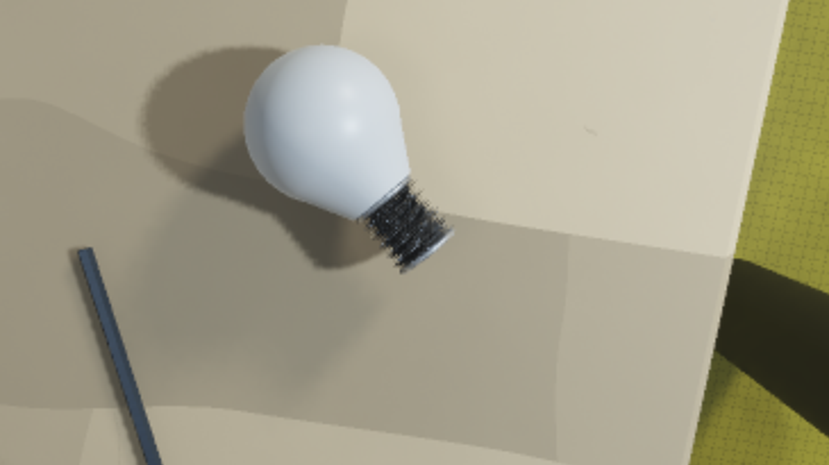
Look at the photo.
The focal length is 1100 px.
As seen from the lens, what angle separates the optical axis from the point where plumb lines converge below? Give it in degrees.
5
